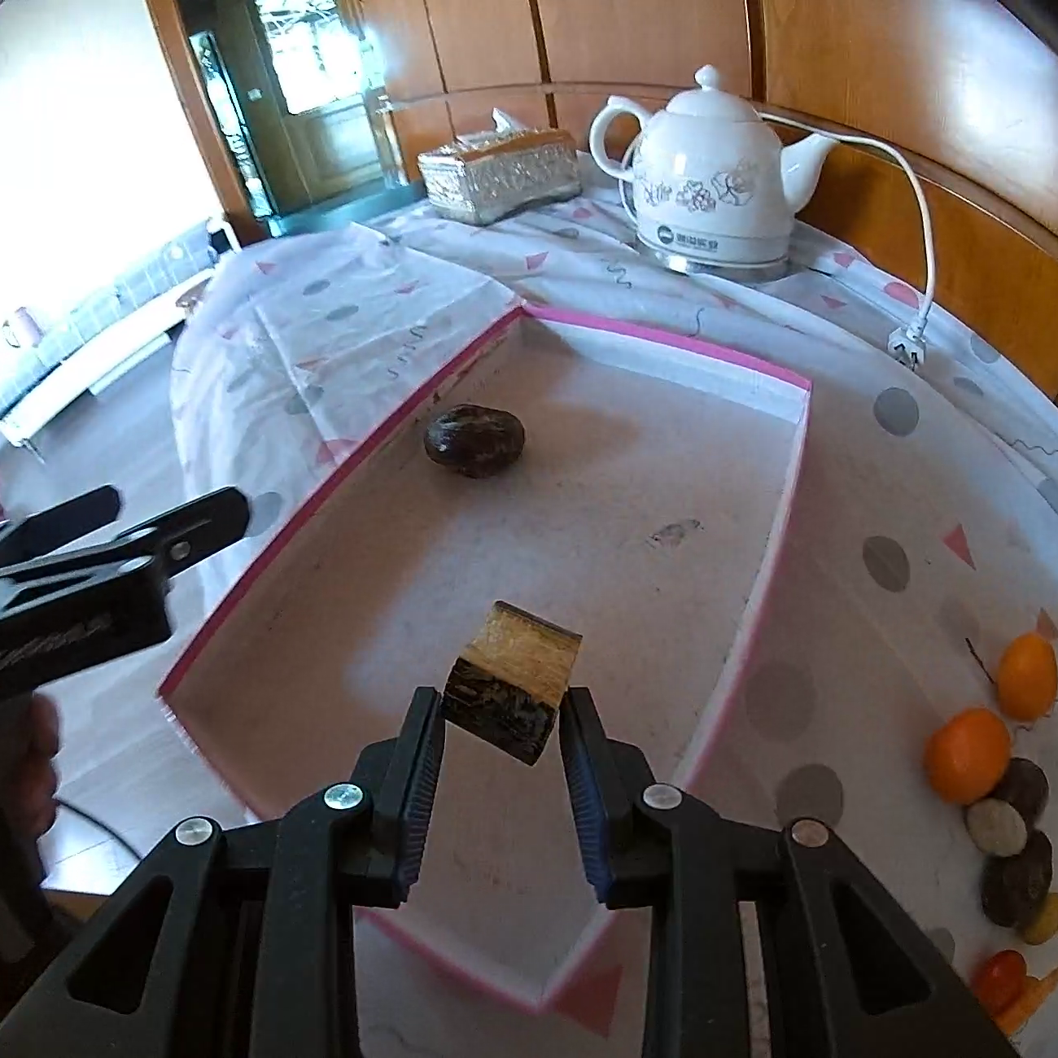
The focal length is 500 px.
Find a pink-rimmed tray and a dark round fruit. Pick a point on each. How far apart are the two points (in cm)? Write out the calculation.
Pink-rimmed tray: pixel (640, 519), depth ≈ 21.6 cm
Dark round fruit: pixel (477, 442), depth ≈ 21.9 cm
Difference in the image plane ≈ 8.0 cm
Depth difference = 21.9 - 21.6 = 0.3 cm
Distance = sqrt(difference in the image plane^2 + depth difference^2) = sqrt(8.0^2 + 0.3^2) = 8.0 cm
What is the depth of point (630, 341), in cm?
26.5
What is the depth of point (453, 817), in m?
0.159
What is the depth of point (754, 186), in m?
0.268
